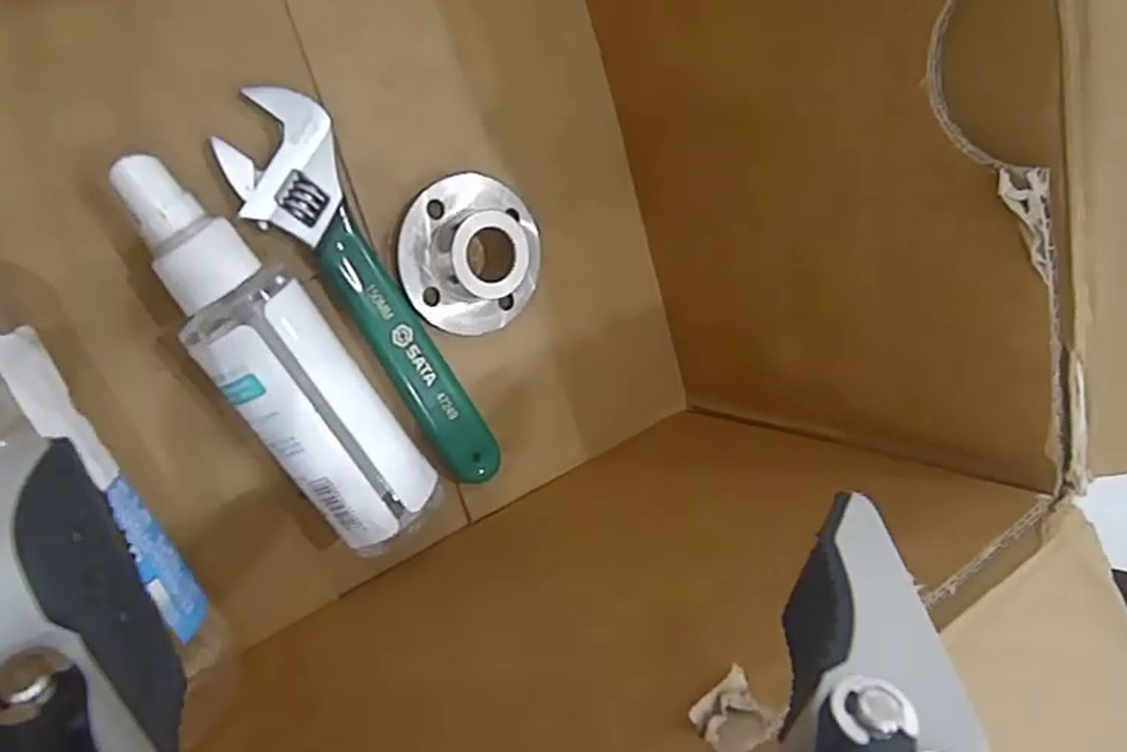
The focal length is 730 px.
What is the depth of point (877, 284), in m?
0.21
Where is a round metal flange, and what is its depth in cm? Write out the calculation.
Location: (468, 237)
Edges: (468, 173), (468, 334)
Apparent size = 334 − 173 = 161 px
Real size ≈ 5.3 cm
Depth = focal length × real size / apparent size = 730 × 5.3 / 161 = 24.0 cm
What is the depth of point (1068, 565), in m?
0.18
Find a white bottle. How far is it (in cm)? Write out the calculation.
Location: (258, 337)
Edges: (118, 162), (415, 526)
Apparent size = √((415 − 118)² + (526 − 162)²) = 470 px
Real size ≈ 13.8 cm
Depth = focal length × real size / apparent size = 730 × 13.8 / 470 = 21.4 cm
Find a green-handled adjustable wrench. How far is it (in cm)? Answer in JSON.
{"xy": [299, 191], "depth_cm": 22.0}
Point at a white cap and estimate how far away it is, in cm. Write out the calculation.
Location: (197, 253)
Edges: (127, 155), (226, 293)
Apparent size = √((226 − 127)² + (293 − 155)²) = 170 px
Real size ≈ 4.5 cm
Depth = focal length × real size / apparent size = 730 × 4.5 / 170 = 19.3 cm
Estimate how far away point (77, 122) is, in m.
0.20
